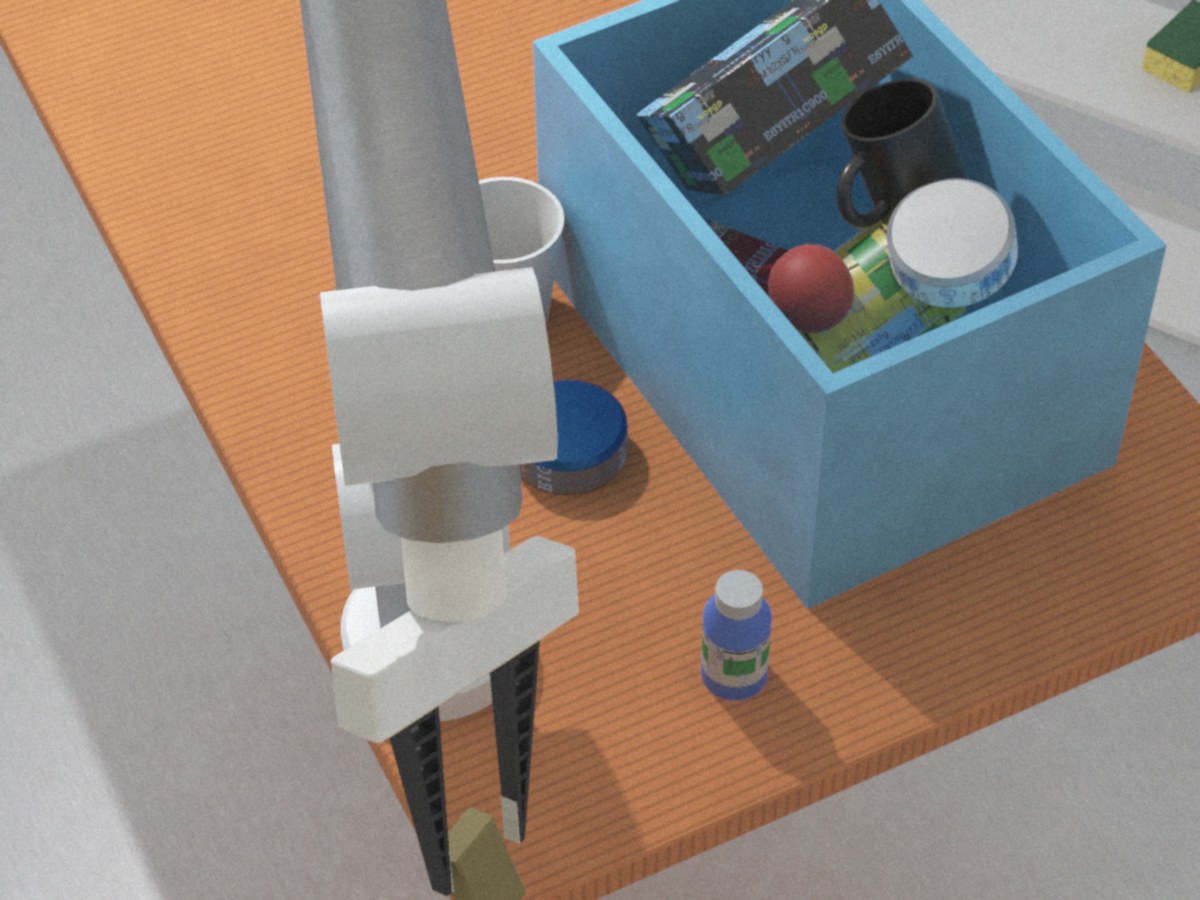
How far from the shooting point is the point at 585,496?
1770 mm

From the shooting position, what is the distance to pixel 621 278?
1777 mm

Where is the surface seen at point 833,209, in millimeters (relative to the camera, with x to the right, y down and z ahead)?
(182, -187, 1952)

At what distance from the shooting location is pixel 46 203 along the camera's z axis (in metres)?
3.095

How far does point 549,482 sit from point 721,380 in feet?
0.512

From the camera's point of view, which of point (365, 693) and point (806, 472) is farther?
point (806, 472)

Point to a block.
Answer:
(481, 860)

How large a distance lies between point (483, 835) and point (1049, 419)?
587 mm

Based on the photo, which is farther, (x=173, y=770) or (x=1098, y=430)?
(x=173, y=770)

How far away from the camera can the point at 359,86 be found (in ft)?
3.987

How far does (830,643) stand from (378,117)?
0.619m

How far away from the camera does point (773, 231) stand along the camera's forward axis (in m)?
1.936

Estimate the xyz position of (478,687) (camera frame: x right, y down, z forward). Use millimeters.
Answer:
(-79, 154, 1629)

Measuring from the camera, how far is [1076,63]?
2813 millimetres

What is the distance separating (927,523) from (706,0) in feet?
1.342

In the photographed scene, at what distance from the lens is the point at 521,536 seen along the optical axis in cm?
174.7

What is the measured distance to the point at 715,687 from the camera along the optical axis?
5.420ft

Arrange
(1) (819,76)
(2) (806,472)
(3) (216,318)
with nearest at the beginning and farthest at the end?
(2) (806,472), (1) (819,76), (3) (216,318)

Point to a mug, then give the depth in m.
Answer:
(895, 147), 1.680 m
